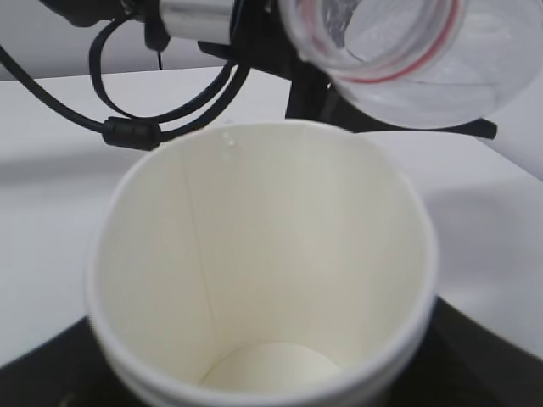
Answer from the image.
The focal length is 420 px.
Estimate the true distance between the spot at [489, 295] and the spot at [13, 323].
28.9 cm.
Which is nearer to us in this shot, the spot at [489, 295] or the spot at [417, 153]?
The spot at [489, 295].
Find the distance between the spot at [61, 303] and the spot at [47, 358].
22.0 cm.
